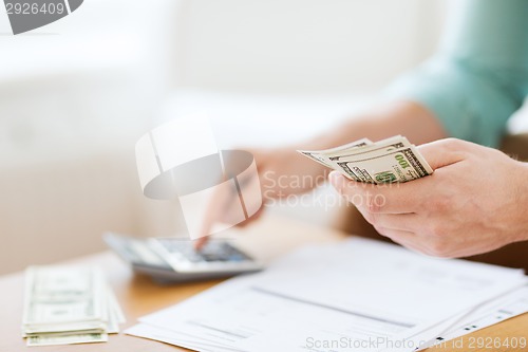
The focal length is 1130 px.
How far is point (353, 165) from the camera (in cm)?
95.6
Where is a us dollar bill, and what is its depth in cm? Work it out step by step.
Position in the image: (375, 161)
Edge pixels: (300, 151), (430, 166)
Apparent span = sqrt((430 - 300)**2 + (166 - 151)**2) = 131 px
Real span ~ 10.9 cm
Depth = focal length * real span / apparent span = 1130 * 10.9 / 131 = 94.0 cm
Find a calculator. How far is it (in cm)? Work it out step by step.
Position in the image: (181, 258)
Edge pixels: (105, 241), (261, 266)
Apparent span = sqrt((261 - 105)**2 + (266 - 241)**2) = 158 px
Real span ~ 17.1 cm
Depth = focal length * real span / apparent span = 1130 * 17.1 / 158 = 122.3 cm
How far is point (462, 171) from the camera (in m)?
0.969
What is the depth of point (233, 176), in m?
1.220
